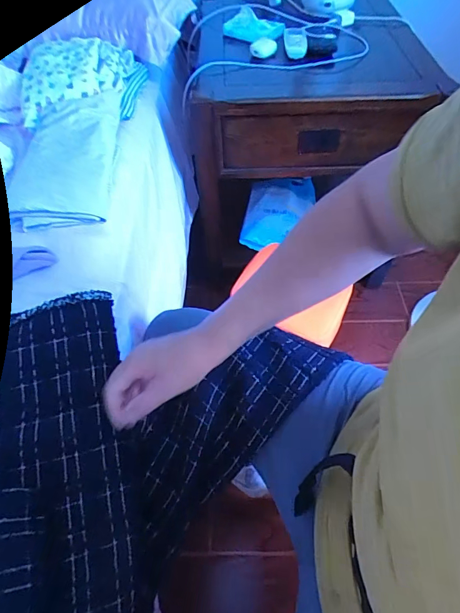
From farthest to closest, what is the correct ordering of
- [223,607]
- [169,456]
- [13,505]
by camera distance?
[223,607]
[169,456]
[13,505]

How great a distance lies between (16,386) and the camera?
1.397ft

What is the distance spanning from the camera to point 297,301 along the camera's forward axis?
1.295 ft

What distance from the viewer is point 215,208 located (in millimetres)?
1049

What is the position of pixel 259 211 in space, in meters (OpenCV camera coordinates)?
(0.094, -0.301, 1.221)

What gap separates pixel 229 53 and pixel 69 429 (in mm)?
943

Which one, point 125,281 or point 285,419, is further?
point 125,281

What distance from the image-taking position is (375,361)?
3.593 feet

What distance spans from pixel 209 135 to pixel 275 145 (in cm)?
15.0

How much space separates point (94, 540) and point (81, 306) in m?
0.253

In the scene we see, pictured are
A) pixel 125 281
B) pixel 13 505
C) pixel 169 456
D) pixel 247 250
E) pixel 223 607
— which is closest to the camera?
pixel 13 505

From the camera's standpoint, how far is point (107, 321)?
0.482 meters

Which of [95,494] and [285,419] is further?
[285,419]

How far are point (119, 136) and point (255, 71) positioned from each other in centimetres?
34.9

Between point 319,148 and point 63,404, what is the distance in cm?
74.9

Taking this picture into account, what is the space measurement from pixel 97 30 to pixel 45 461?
0.954 metres

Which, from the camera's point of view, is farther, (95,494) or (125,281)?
(125,281)

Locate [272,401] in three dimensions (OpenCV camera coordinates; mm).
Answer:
(51, 115, 469)

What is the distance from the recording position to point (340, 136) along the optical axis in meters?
0.841

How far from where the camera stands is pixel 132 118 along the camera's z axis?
2.641ft

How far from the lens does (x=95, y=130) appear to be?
70.1cm

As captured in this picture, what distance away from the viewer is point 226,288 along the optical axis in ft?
4.168

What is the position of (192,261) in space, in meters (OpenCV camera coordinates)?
(-0.116, -0.139, 1.189)
